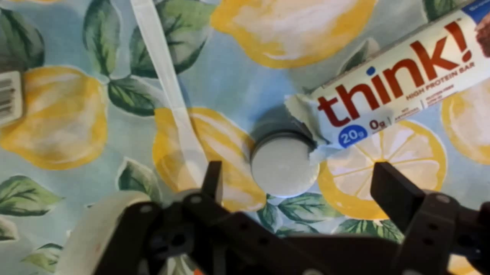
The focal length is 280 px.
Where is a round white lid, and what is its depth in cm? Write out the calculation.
Position in the image: (285, 166)
Edges: (279, 129), (289, 196)
Size in the image = sqrt((289 - 279)**2 + (196 - 129)**2) = 68 px
Physical size ~ 4.5 cm
Distance = focal length * physical size / size in the image = 280 * 4.5 / 68 = 18.5 cm
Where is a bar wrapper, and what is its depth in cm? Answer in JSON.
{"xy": [397, 76], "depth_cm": 13.7}
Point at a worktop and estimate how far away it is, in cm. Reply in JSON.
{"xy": [245, 83], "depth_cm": 16.5}
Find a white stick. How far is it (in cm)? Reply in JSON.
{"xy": [168, 76], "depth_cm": 16.7}
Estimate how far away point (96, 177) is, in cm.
19.8
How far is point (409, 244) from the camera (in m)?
0.082
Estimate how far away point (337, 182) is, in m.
0.187
